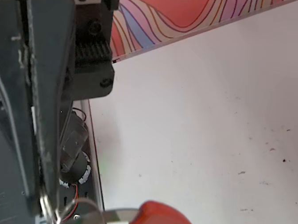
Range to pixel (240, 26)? ~73.4 cm
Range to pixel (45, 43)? ~11.2 cm
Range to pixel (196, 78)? ~66.8 cm
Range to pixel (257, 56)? ~67.7 cm
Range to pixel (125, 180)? ~55.9 cm
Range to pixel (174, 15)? ~76.4 cm
